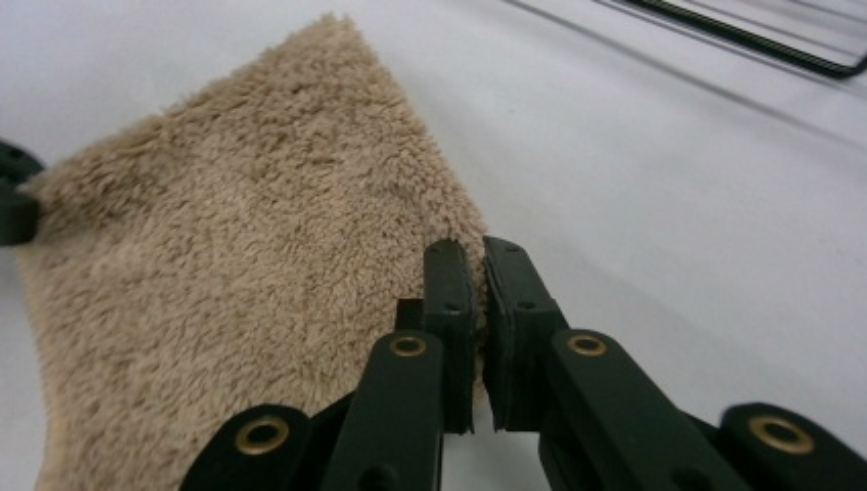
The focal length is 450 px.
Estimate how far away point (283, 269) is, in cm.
11.1
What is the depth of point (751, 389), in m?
0.111
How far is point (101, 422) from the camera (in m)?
0.094
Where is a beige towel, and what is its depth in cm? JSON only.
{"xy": [221, 260], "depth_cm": 11.4}
